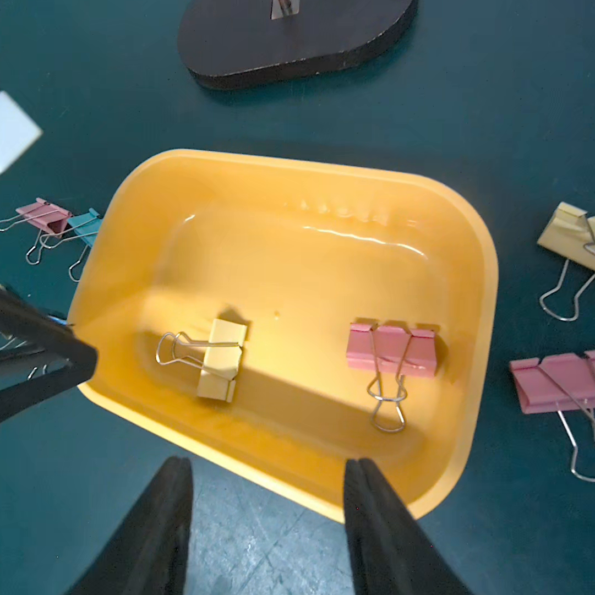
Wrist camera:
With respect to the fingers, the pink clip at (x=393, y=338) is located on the right.
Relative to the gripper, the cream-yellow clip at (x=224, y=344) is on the left.
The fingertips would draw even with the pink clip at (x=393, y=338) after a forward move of 133 mm.
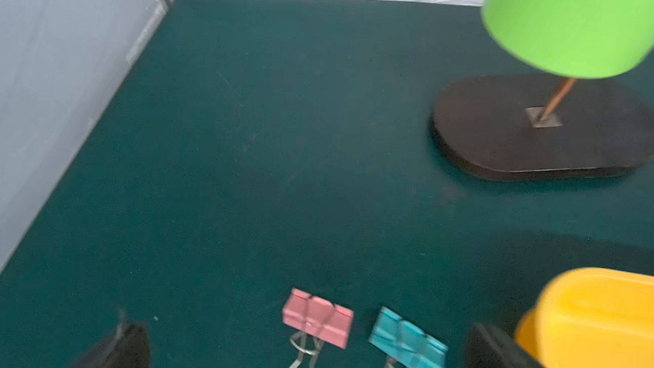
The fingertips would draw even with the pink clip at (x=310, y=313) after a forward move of 123 mm.
